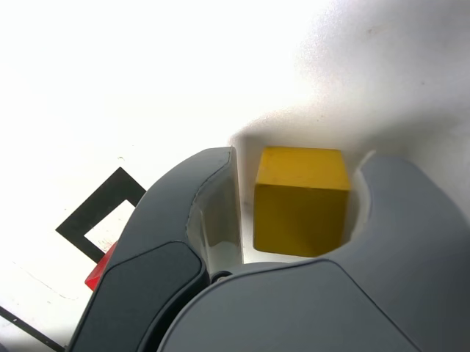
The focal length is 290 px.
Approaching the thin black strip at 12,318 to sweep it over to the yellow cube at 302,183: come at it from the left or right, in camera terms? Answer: Left.
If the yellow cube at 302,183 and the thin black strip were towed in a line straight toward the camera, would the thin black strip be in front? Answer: No.
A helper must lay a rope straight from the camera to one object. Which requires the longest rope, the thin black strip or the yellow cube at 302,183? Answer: The thin black strip.
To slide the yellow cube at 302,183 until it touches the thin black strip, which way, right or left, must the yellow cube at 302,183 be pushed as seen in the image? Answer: Left.
